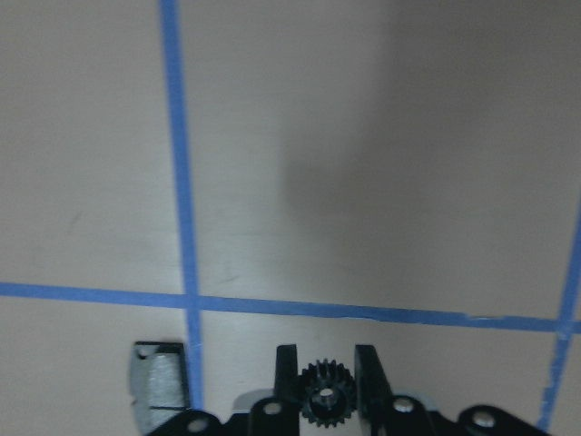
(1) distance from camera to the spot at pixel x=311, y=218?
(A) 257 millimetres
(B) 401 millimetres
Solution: (A) 257 millimetres
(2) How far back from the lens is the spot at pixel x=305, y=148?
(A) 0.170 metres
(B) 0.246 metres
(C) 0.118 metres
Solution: (B) 0.246 metres
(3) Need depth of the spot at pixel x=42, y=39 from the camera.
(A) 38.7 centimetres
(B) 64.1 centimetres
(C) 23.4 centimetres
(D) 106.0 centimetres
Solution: (C) 23.4 centimetres
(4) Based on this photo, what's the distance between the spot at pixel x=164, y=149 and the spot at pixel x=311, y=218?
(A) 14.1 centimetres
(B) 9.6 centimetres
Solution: (B) 9.6 centimetres
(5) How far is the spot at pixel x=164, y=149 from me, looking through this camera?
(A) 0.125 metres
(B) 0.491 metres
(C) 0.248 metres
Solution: (C) 0.248 metres
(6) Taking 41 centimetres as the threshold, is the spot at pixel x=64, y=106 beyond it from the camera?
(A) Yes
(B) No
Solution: (B) No
